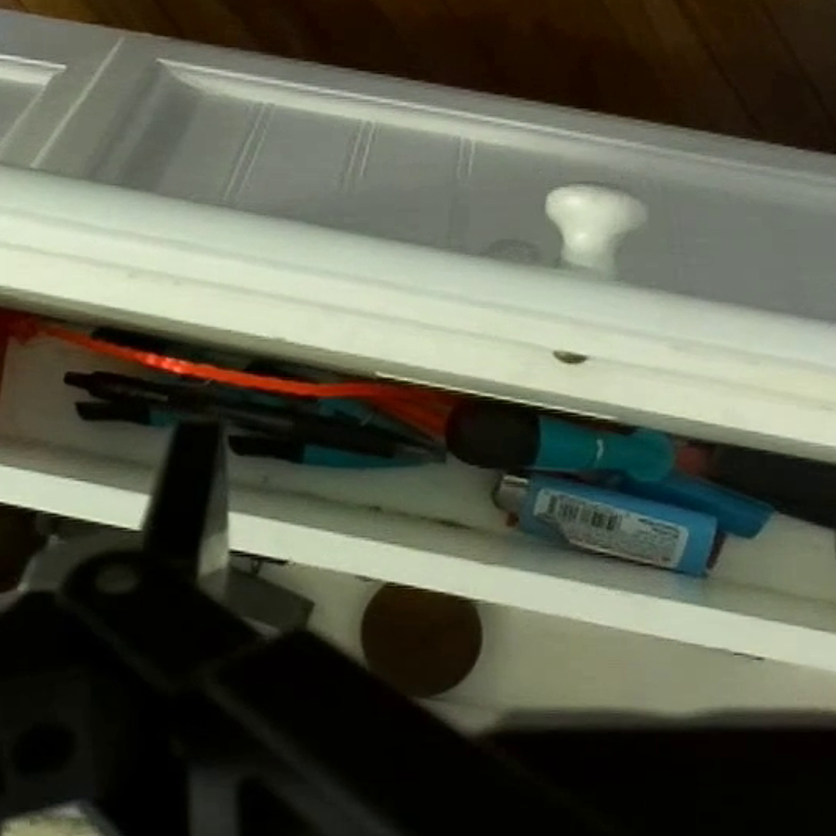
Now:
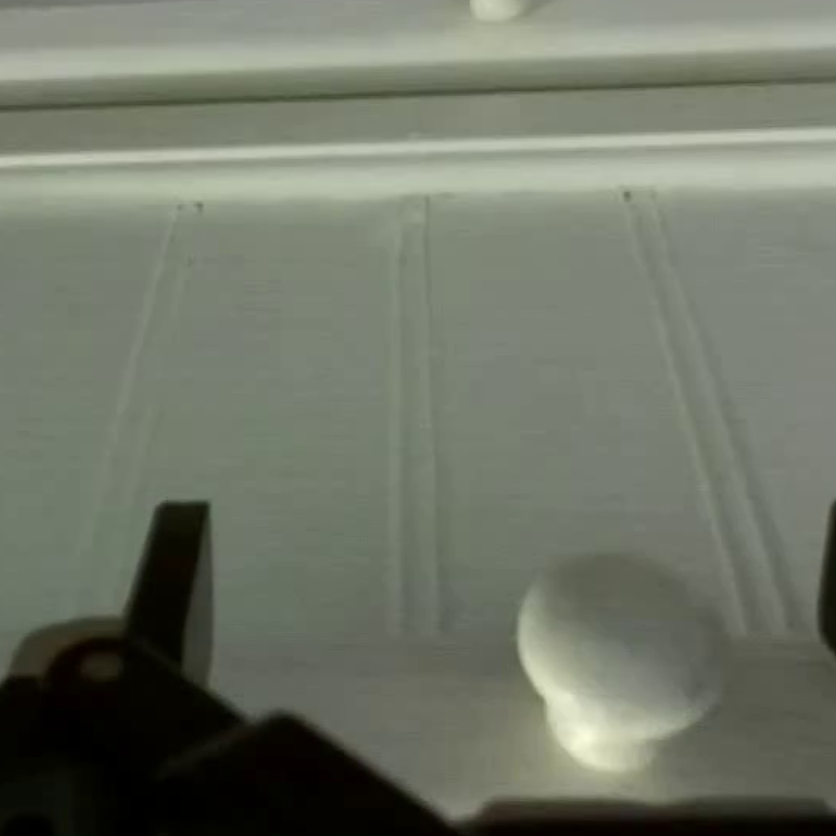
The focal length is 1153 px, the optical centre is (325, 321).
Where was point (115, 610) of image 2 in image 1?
on the gripper
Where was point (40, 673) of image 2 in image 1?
on the gripper
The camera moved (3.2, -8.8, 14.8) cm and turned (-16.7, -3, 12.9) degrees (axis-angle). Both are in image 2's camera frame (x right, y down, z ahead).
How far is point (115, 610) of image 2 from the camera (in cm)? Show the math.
In image 1: it moves with the camera, so can't triangulate
Depth by eye ≈ 10.9 cm
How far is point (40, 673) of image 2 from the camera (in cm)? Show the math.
In image 1: it moves with the camera, so can't triangulate
Depth by eye ≈ 11.4 cm
